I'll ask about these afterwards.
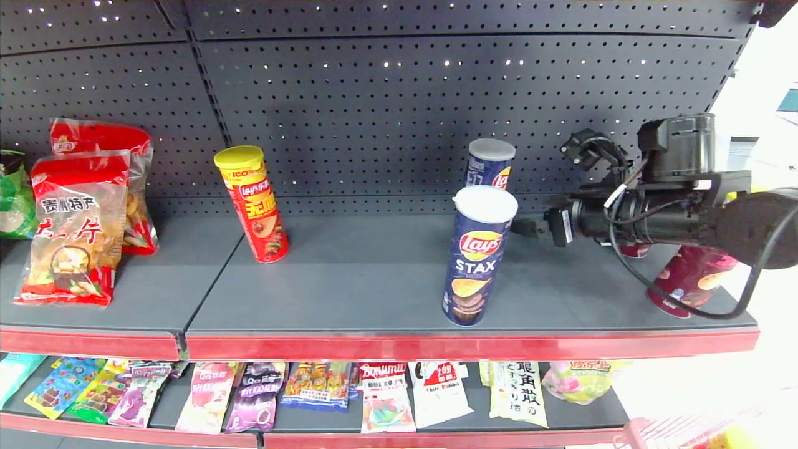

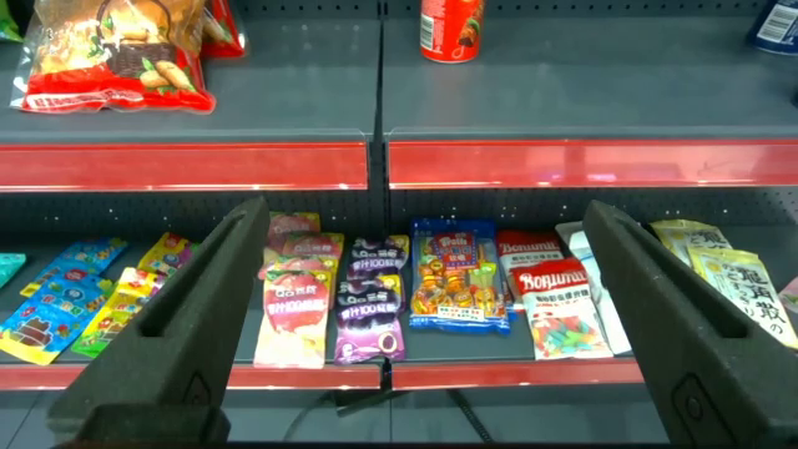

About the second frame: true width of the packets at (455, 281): 149mm
